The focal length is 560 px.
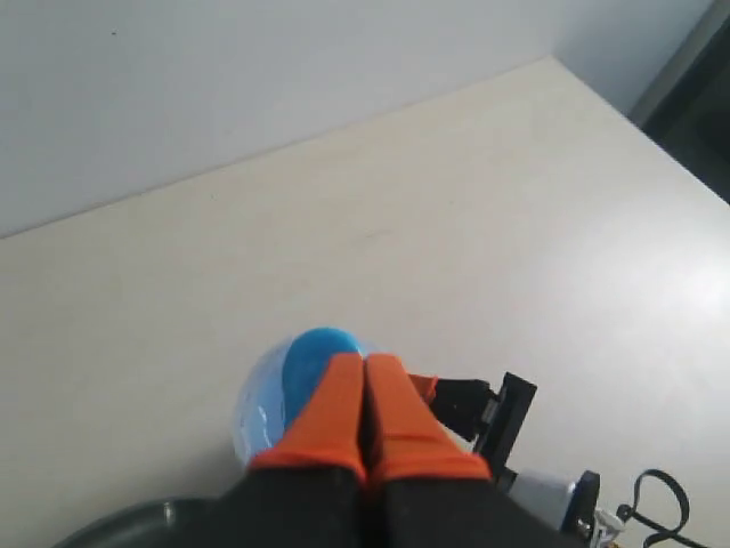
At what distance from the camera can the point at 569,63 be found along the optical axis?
85.3cm

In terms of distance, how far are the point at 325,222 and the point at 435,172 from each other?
0.501 ft

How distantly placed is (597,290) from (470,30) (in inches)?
12.45

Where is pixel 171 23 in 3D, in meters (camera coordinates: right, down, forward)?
(-0.135, -0.159, 0.401)

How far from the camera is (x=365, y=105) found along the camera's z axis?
2.048ft

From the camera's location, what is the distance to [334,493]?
6.8 centimetres

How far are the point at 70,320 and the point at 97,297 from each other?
0.027 m

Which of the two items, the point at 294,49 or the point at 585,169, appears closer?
the point at 294,49

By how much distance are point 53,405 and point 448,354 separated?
1.032ft

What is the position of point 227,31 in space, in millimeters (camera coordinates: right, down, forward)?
(-104, -167, 435)

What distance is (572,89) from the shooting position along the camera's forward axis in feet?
2.594

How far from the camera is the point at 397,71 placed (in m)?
0.610

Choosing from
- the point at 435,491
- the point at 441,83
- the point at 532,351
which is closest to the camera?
the point at 435,491

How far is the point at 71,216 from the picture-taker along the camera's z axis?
0.496 metres

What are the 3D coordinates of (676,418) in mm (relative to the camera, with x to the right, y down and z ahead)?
(288, 156, 520)

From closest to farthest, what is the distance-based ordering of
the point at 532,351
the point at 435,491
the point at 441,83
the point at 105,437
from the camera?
the point at 435,491
the point at 105,437
the point at 532,351
the point at 441,83

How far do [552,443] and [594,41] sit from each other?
2.072ft

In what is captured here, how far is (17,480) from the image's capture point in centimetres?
37.4

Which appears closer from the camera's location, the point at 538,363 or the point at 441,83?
the point at 538,363

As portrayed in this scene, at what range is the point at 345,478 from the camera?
73mm

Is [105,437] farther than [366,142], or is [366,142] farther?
[366,142]

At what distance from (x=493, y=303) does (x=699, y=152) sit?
1191 mm

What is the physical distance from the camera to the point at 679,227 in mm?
674
